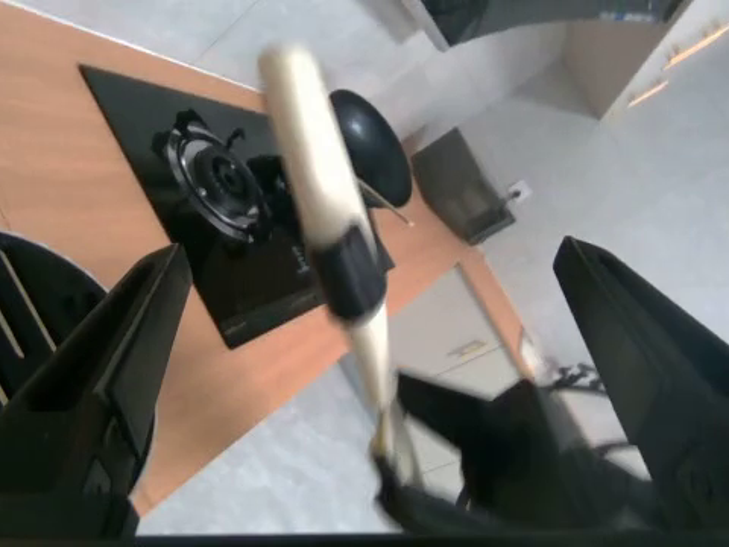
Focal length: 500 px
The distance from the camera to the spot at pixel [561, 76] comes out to 182 cm.
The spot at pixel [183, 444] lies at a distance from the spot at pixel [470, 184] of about 155 cm.
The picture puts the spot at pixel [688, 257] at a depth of 183 cm.
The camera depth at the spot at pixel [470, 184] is 182 cm.
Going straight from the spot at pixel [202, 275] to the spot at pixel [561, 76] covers 168 cm.
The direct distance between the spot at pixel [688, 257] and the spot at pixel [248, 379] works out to 181 cm.
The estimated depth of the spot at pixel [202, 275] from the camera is 60 cm.
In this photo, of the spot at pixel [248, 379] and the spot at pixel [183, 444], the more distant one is the spot at pixel [248, 379].
